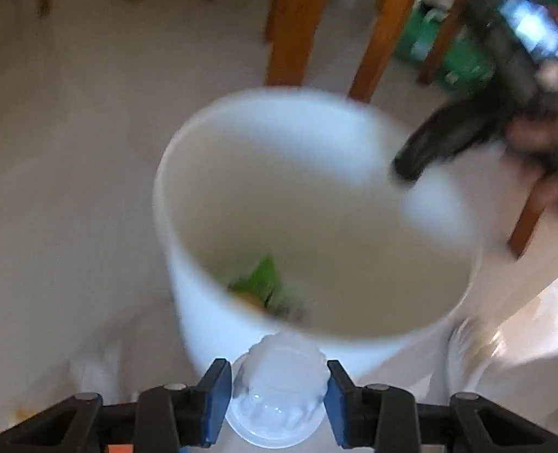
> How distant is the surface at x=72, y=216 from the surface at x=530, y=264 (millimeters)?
810 millimeters
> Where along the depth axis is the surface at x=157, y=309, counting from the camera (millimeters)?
487 millimeters
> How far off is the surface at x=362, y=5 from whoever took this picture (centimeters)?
132.8 centimeters
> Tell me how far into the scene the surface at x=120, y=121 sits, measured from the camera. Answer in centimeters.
71.6 centimeters
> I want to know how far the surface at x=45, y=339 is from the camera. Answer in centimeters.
43.6 centimeters
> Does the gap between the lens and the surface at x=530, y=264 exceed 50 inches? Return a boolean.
false
